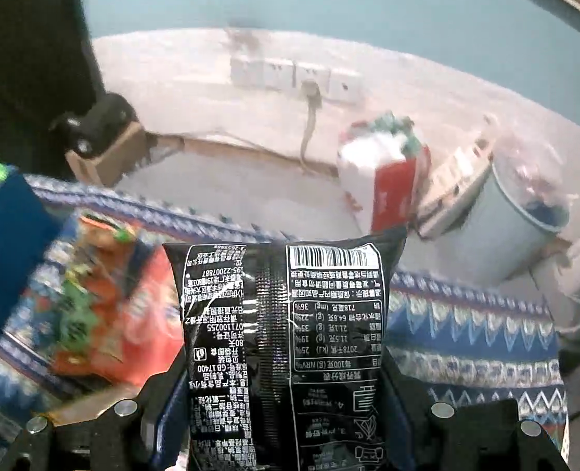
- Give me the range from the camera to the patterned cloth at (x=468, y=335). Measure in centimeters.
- Close to 27.3 centimeters.
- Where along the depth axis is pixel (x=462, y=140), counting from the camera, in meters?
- 0.700 meters from the camera.
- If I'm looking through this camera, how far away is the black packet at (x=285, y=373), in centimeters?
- 8.9 centimeters or so.
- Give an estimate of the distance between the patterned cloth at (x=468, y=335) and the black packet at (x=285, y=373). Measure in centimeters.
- That's roughly 26.4 centimeters.
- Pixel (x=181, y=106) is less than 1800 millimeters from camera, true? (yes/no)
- Yes
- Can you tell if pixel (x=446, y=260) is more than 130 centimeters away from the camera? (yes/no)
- No
